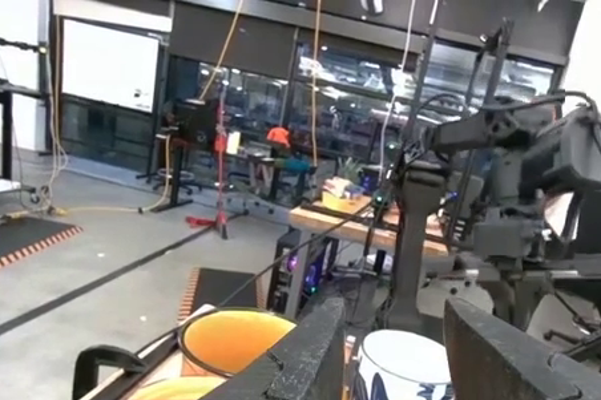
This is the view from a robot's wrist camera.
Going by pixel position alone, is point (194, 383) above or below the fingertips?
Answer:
Below.
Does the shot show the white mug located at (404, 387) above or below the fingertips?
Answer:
Below.
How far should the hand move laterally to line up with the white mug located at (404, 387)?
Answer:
2.5 cm to the right.
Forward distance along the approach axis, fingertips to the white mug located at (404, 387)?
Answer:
16.9 cm.
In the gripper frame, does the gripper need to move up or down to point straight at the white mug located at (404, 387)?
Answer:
Down.
